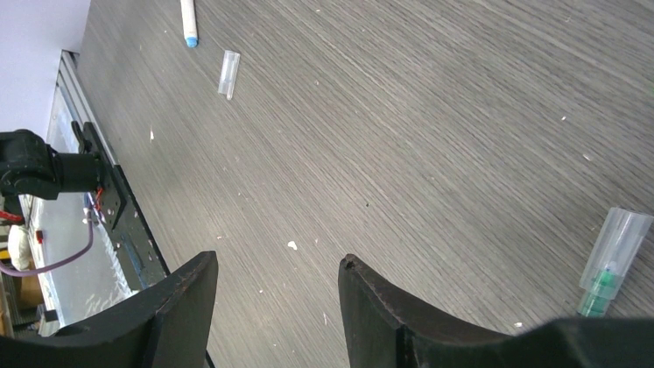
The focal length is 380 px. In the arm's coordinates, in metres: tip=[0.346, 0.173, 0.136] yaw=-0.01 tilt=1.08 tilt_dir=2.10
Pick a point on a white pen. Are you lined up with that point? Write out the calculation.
White pen: pixel (190, 25)
Where the gripper would land, going straight down: (415, 240)
Error right in the image ≈ -0.241 m
Error up in the image ≈ 0.214 m
Image right, in the arm's axes = (cos(yaw), sin(yaw)) = (cos(-0.01), sin(-0.01)) = (1.000, -0.010)
Image up, in the arm's axes = (-sin(yaw), cos(yaw)) = (0.010, 1.000)
Move = error right × image right + error up × image up = -0.241 × (1.000, -0.010) + 0.214 × (0.010, 1.000) = (-0.239, 0.216) m
Target = tip + move = (0.346, 0.173) + (-0.239, 0.216) = (0.107, 0.389) m
Distance to move = √((-0.239)² + 0.216²) = 0.322 m
Lined up (within 0.02 m)? 0.322 ≥ 0.02, so no
